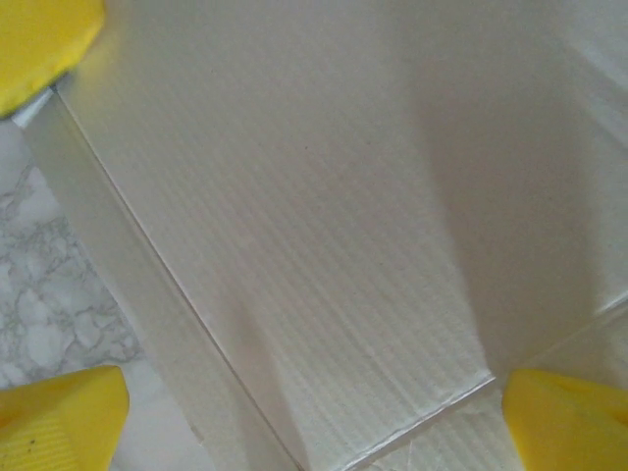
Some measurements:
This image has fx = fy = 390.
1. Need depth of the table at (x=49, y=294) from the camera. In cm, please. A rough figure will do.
Relative to the camera, the table at (x=49, y=294) sits at a depth of 18 cm.
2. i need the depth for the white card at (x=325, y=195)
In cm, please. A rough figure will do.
From where the picture was taken, the white card at (x=325, y=195) is about 12 cm away.
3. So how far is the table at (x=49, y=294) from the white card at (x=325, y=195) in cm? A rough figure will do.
Measured point to point, the table at (x=49, y=294) and the white card at (x=325, y=195) are 15 cm apart.
